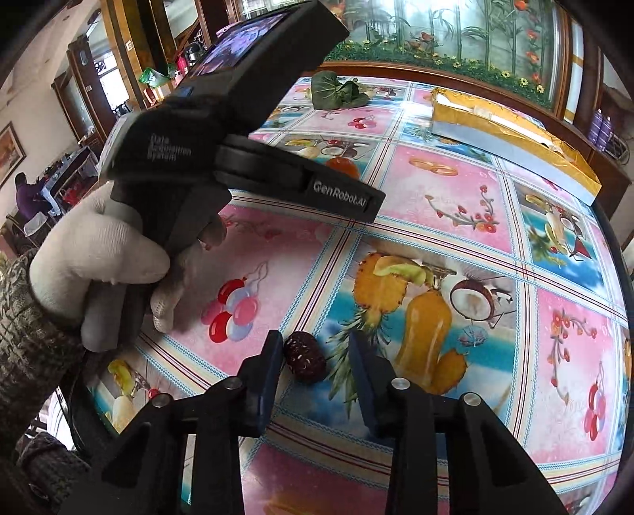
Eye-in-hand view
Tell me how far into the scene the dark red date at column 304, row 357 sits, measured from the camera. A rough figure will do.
About 11 centimeters

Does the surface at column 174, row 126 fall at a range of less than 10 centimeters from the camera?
Yes

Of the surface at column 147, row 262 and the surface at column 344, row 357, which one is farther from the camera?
The surface at column 344, row 357

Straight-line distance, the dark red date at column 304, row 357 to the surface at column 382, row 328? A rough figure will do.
About 5 centimeters

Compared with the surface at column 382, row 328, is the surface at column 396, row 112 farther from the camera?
Yes

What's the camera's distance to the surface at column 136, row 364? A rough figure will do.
About 13 centimeters

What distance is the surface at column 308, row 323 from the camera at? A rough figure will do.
About 14 centimeters

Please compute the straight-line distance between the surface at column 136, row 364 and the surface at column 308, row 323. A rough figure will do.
About 13 centimeters

